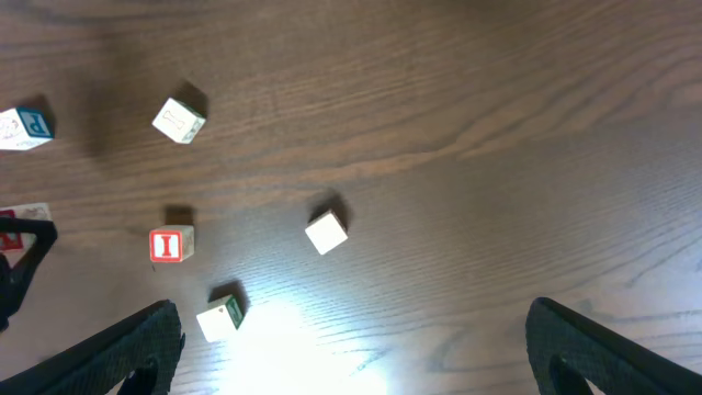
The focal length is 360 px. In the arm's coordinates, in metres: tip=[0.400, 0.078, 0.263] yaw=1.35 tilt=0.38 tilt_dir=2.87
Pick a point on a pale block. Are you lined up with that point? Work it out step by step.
Pale block: pixel (325, 230)
Where the gripper would land: (344, 216)
Offset right in the image ≈ -0.018 m
Offset up in the image ≈ -0.011 m
Image right, in the arm's axes = (cos(yaw), sin(yaw)) = (cos(1.35), sin(1.35)) = (0.219, 0.976)
Image up, in the arm's axes = (-sin(yaw), cos(yaw)) = (-0.976, 0.219)
Move = offset right × image right + offset up × image up = -0.018 × (0.219, 0.976) + (-0.011) × (-0.976, 0.219) = (0.007, -0.020) m
Goal = tip + move = (0.400, 0.078) + (0.007, -0.020) = (0.407, 0.058) m
Length of the move = √(0.007² + (-0.020)²) = 0.021 m
Lined up (within 0.02 m)? 0.021 ≥ 0.02, so no
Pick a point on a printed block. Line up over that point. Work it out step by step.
Printed block: pixel (25, 133)
Where the gripper would land: (344, 216)
Offset right in the image ≈ -0.293 m
Offset up in the image ≈ 0.079 m
Image right, in the arm's axes = (cos(yaw), sin(yaw)) = (cos(1.35), sin(1.35)) = (0.219, 0.976)
Image up, in the arm's axes = (-sin(yaw), cos(yaw)) = (-0.976, 0.219)
Move = offset right × image right + offset up × image up = -0.293 × (0.219, 0.976) + 0.079 × (-0.976, 0.219) = (-0.141, -0.269) m
Goal = tip + move = (0.400, 0.078) + (-0.141, -0.269) = (0.259, -0.191) m
Length of the move = √((-0.141)² + (-0.269)²) = 0.304 m
Already lined up (within 0.02 m)? 0.304 ≥ 0.02, so no
